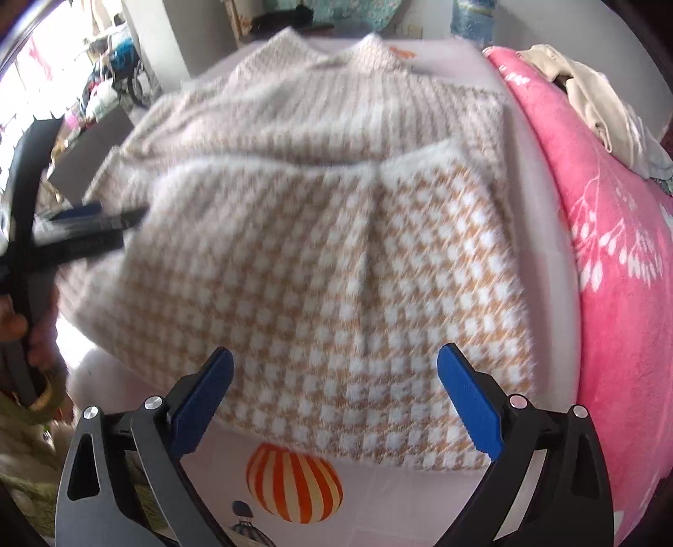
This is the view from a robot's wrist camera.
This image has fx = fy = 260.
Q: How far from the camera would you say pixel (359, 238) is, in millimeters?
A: It's 151 millimeters away.
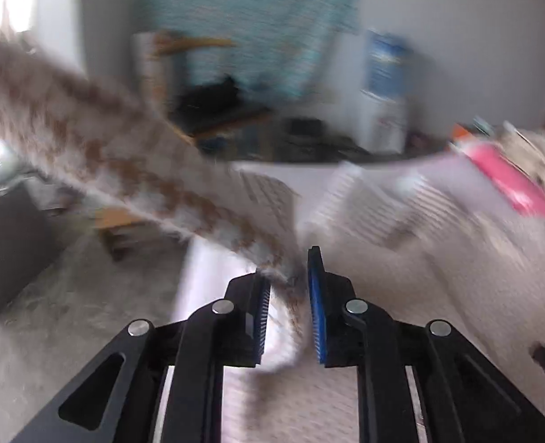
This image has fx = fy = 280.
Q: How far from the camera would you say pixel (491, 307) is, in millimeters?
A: It's 229 millimeters away.
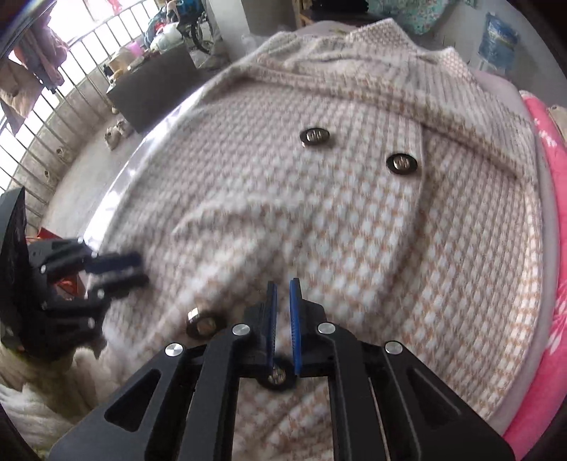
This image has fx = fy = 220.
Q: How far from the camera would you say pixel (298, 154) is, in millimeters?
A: It's 176 millimeters away.
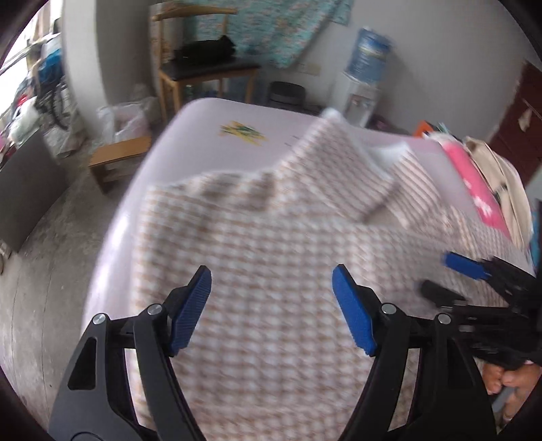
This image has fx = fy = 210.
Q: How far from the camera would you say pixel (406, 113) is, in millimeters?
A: It's 1469 millimeters away.
